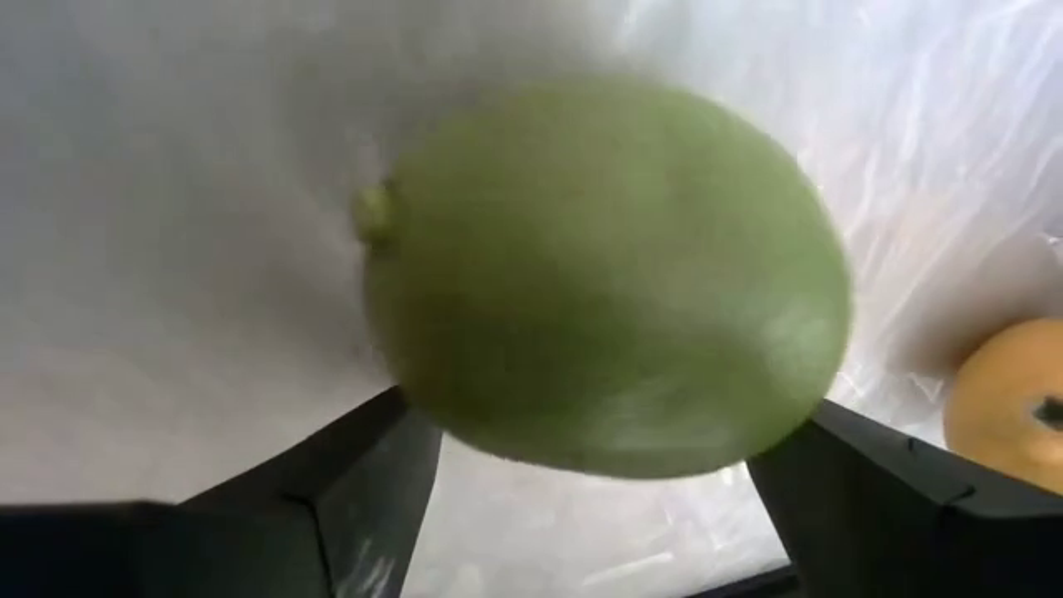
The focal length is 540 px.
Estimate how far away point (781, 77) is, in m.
0.082
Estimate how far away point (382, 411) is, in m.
0.084
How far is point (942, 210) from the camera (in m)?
0.109
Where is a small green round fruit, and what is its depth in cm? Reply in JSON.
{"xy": [607, 279], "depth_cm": 6.8}
